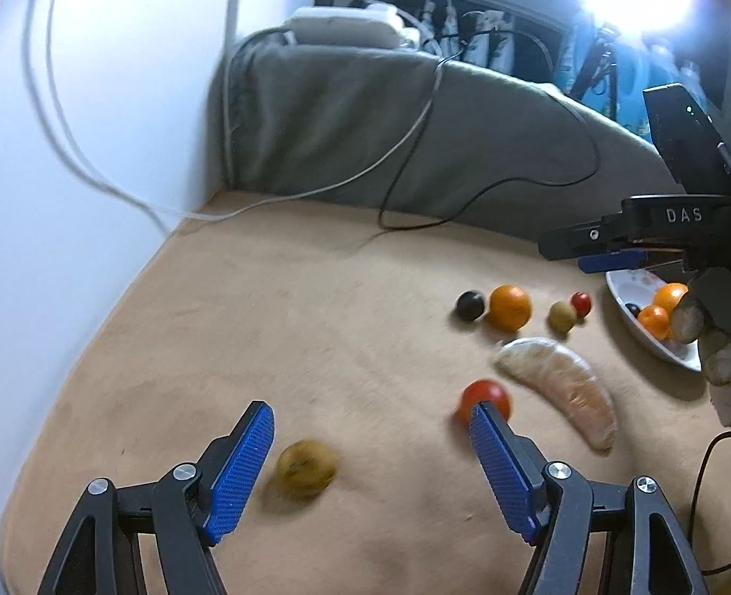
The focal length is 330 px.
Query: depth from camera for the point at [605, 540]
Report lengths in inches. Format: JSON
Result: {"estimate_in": 4.3}
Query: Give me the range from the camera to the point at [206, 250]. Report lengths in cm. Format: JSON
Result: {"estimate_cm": 27.9}
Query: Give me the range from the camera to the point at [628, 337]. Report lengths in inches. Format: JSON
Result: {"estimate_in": 10.0}
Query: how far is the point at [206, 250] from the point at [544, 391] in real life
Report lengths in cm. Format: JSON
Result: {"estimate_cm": 30.5}
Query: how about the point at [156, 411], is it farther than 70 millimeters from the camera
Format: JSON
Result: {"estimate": true}
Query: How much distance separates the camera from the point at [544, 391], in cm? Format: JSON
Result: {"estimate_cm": 19.6}
